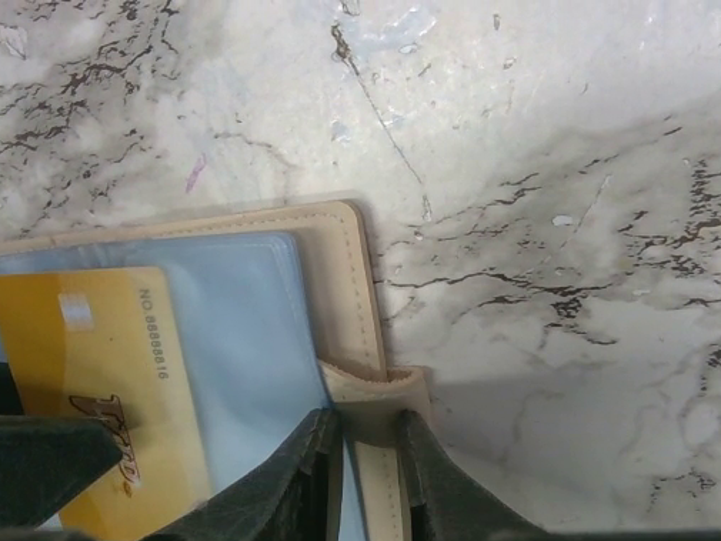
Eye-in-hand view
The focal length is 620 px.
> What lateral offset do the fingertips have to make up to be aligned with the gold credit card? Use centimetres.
7.4 left
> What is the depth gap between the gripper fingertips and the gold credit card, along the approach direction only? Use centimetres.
2.7
